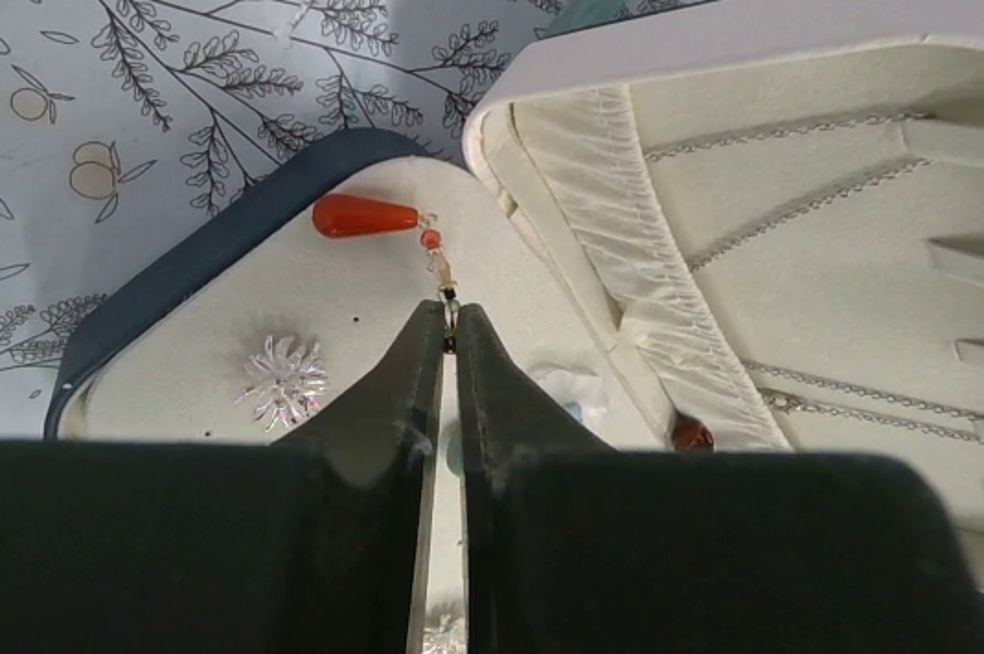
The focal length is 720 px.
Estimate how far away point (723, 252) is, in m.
0.14
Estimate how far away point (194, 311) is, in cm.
14.5
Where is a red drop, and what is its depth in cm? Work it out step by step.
Pixel: (341, 214)
Opposite edges: (313, 216), (418, 216)
Span in the image = 418 - 313 = 105 px
True span ≈ 2.2 cm
Depth = focal length · true span / span in the image = 720 · 2.2 / 105 = 15.1 cm
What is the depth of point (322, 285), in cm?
15.2
